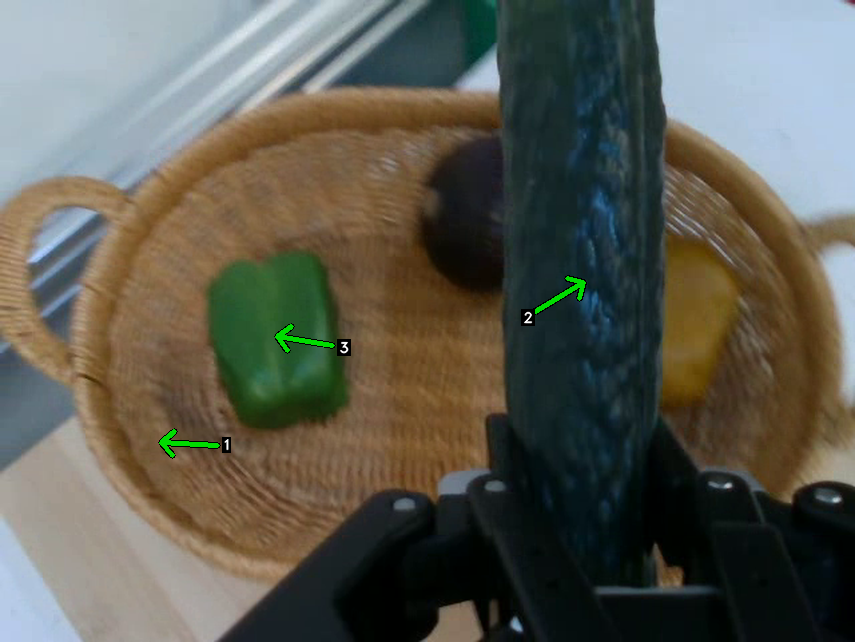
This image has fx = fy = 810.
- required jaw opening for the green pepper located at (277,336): 60 millimeters
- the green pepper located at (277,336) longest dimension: 84 millimeters
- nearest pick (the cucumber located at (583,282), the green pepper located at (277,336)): The cucumber
